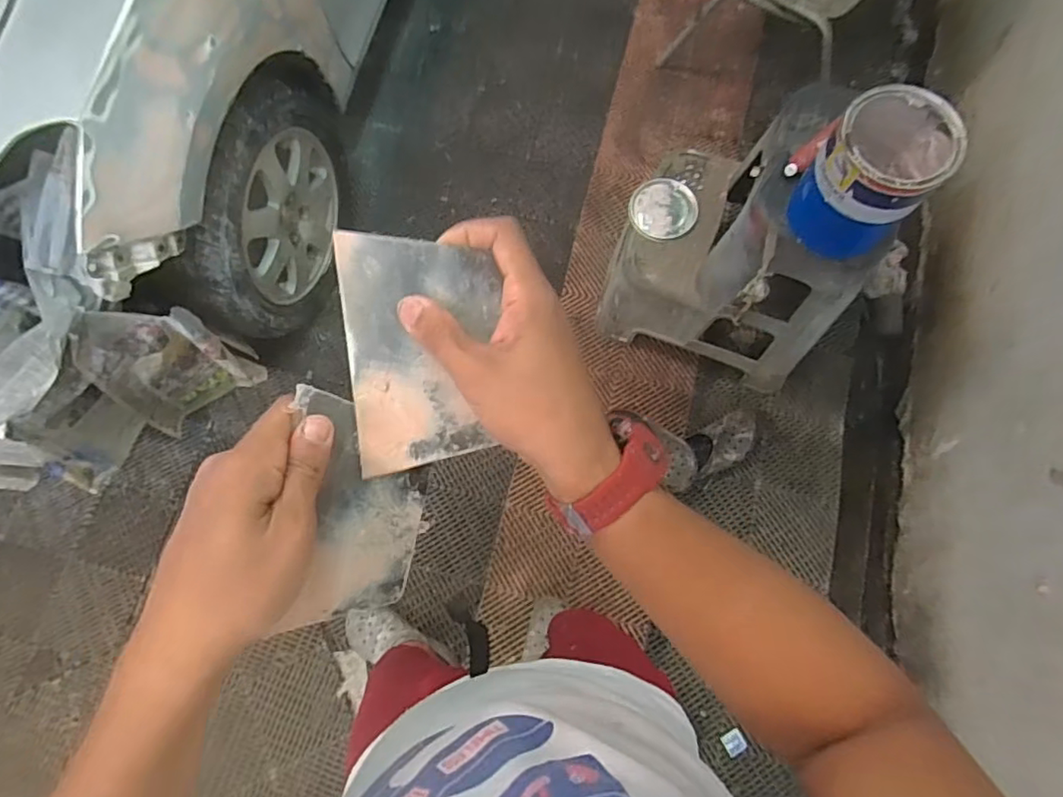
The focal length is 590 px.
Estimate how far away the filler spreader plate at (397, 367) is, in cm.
35.2
